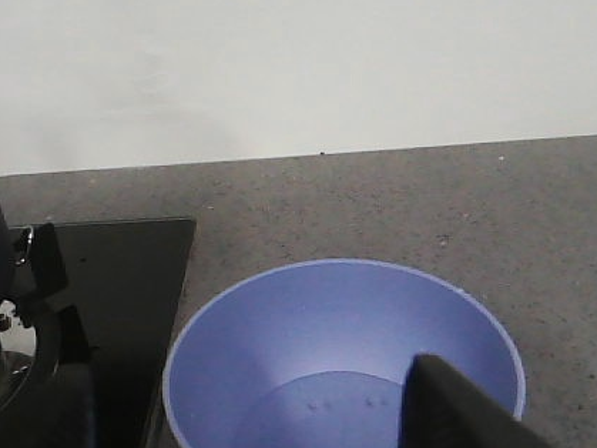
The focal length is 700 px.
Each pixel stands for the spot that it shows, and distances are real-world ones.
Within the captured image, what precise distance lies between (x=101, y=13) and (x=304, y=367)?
0.338m

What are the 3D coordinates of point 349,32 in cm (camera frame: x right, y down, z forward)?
(4.1, -15.3, 56.0)

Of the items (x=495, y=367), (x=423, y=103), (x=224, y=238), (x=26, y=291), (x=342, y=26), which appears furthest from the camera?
(x=423, y=103)

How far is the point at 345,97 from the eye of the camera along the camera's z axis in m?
0.590

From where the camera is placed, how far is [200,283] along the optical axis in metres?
0.475

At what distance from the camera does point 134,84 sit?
578 millimetres

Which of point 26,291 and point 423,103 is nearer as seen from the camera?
point 26,291

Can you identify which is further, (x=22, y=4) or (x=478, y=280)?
(x=22, y=4)

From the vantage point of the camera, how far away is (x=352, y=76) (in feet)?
1.904

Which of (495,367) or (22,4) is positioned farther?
(22,4)

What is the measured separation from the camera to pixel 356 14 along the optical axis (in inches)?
21.79

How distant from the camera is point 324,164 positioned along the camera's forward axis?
1.974 feet

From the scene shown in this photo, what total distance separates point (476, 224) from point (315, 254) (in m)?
0.118

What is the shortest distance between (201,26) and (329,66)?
109 millimetres

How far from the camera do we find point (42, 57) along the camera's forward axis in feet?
1.848

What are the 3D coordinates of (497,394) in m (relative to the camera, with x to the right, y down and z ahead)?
(0.081, 0.069, 0.292)

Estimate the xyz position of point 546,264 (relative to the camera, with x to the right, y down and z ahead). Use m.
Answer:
(0.160, 0.026, 0.467)

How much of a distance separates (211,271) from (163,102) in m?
0.180

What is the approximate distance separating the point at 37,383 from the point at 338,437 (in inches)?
6.72

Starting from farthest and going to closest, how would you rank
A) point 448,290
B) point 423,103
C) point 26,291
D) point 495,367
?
point 423,103, point 26,291, point 448,290, point 495,367

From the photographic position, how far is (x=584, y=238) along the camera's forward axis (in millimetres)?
488

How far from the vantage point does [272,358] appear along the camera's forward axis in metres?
0.367

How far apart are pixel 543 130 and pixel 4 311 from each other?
45.3cm
